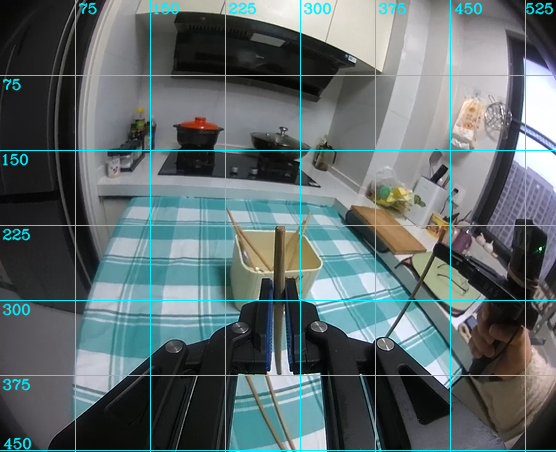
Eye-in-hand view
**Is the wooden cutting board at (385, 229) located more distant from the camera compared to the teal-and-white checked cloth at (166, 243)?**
Yes.

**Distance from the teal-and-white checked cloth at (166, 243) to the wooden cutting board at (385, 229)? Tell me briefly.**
74.0 cm

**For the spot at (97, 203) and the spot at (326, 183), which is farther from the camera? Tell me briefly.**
The spot at (326, 183) lies farther out.

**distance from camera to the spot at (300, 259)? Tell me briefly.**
It's about 47.7 cm away.

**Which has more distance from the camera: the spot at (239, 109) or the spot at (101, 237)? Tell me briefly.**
It's the spot at (239, 109).

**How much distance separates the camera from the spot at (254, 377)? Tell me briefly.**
30.2 cm from the camera.

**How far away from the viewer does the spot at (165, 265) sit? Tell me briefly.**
It's about 46.4 cm away.

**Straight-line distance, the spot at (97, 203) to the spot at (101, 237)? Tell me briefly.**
Estimated: 14.9 cm.

